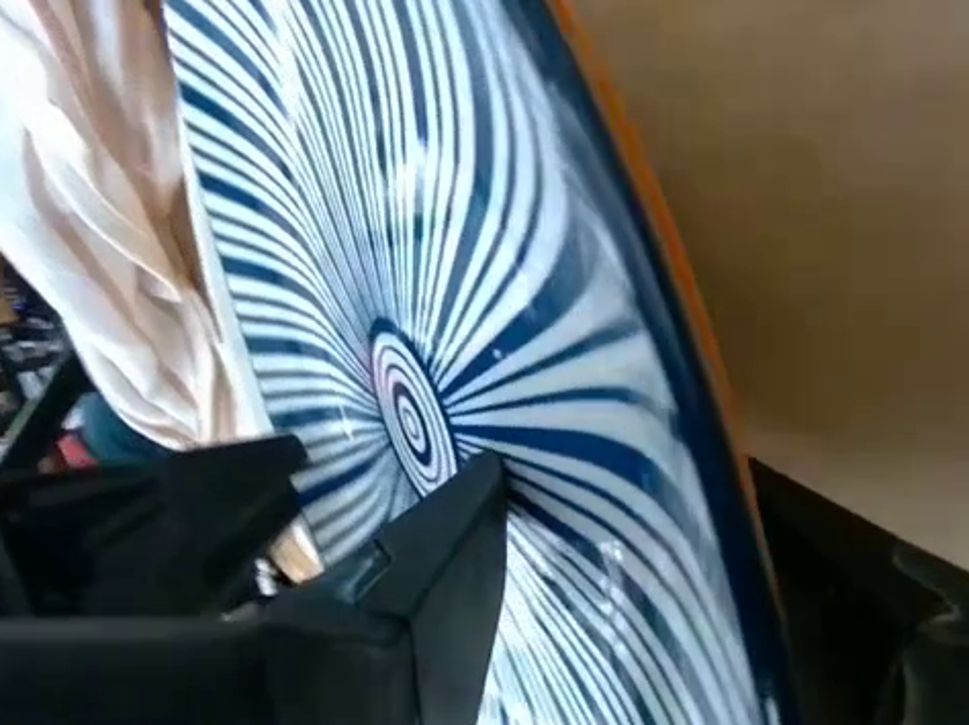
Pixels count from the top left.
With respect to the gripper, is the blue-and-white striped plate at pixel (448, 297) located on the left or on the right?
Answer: Left
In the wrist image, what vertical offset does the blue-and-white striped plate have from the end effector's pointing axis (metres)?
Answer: 0.028 m up
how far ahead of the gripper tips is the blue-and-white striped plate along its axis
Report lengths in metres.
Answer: Around 0.011 m
